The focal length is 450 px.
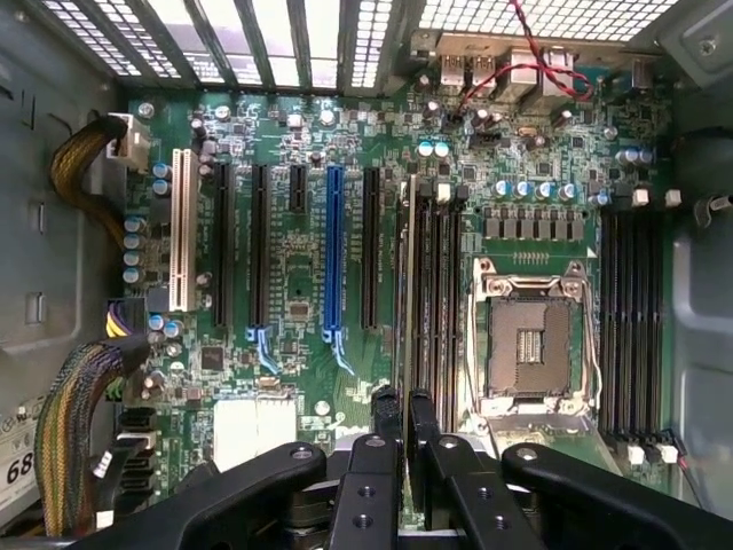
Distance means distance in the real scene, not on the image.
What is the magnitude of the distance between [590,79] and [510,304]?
0.140m

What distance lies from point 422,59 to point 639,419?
24.4 centimetres

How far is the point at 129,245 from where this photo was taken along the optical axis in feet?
0.781

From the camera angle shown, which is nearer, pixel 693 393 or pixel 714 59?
pixel 714 59

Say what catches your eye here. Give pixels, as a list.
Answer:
- ram (410,264)

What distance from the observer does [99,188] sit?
235 mm

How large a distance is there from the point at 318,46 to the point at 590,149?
0.171 metres

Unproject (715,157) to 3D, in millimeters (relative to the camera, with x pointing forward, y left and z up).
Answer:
(241, -189, 66)

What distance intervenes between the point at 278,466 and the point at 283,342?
16.1 centimetres

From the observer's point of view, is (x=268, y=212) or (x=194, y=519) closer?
(x=194, y=519)

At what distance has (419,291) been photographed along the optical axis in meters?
0.257

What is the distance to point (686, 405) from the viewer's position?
26.2 centimetres

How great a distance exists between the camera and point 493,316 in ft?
0.857

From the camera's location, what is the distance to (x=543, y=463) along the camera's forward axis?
0.324 feet

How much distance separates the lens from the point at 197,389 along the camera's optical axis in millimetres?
249

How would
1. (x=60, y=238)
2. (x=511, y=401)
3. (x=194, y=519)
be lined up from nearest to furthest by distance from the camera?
1. (x=194, y=519)
2. (x=60, y=238)
3. (x=511, y=401)

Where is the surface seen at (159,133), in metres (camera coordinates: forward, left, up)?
(0.248, 0.114, 0.081)

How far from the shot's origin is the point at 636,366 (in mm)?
267
